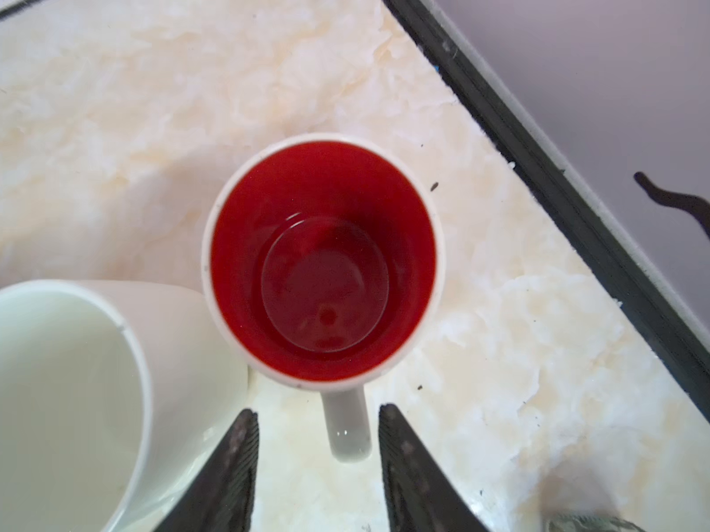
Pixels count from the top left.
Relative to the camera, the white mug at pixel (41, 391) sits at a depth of 11 cm.
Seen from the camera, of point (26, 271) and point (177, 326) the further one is point (26, 271).
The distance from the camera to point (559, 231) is 20 cm.
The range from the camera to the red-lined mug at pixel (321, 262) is 17 cm.
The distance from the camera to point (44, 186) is 17 cm.
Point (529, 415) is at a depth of 18 cm.
